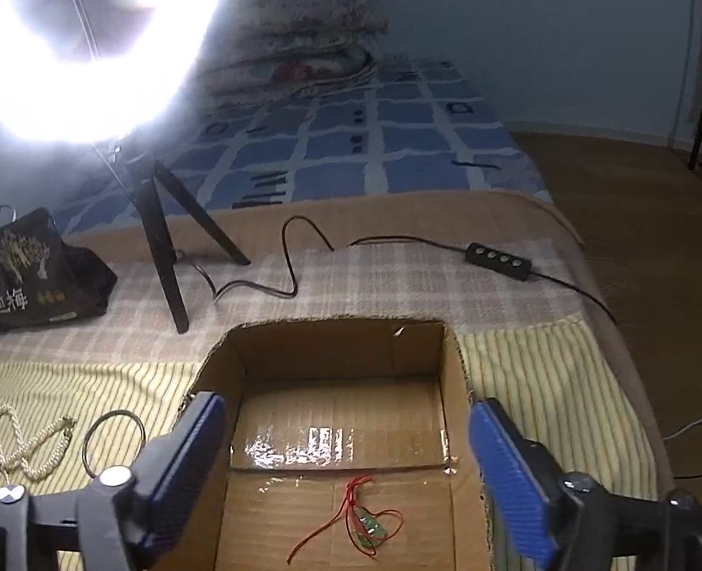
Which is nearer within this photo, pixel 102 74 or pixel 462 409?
pixel 462 409

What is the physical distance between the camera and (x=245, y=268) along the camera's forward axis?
0.438m

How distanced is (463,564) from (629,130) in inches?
76.25

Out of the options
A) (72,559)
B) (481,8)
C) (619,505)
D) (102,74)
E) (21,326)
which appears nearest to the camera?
(619,505)

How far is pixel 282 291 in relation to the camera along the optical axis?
400 millimetres

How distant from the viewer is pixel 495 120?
0.761 metres

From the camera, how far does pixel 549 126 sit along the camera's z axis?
1.472 m

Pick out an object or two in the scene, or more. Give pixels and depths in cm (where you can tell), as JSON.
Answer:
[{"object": "box", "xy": [341, 327], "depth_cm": 27.6}, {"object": "red cord", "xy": [367, 527]}, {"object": "lit ring light", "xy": [95, 4]}]

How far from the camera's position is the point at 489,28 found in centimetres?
122.4

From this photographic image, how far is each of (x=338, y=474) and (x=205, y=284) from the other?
0.270m

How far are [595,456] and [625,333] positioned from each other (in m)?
0.650

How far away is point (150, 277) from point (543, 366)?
1.445 ft

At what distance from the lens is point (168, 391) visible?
1.037 feet

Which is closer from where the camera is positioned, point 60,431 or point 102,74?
point 102,74

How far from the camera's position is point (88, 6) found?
0.679 feet

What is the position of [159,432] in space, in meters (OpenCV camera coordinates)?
(-0.159, 0.122, 0.287)

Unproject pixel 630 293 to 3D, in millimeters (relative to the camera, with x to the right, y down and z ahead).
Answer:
(683, 16, 796)

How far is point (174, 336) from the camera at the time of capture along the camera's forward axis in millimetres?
374
